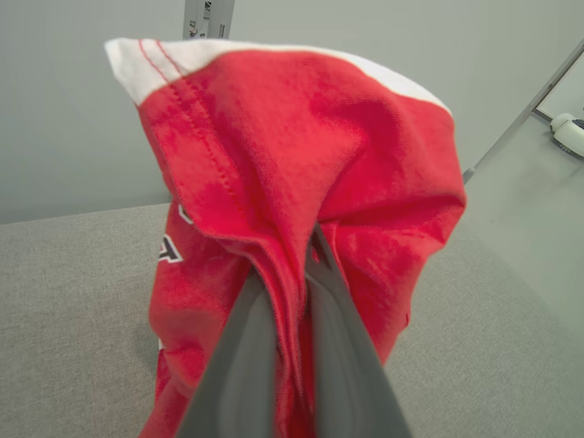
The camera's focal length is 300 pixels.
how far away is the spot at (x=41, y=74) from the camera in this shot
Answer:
approx. 408 millimetres
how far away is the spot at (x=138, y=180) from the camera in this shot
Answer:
approx. 623 millimetres
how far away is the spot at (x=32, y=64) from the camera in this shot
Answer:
approx. 394 millimetres
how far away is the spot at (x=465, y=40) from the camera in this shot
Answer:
approx. 719 millimetres
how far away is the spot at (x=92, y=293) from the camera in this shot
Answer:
approx. 260 millimetres
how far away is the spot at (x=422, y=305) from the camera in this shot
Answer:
approx. 376 millimetres
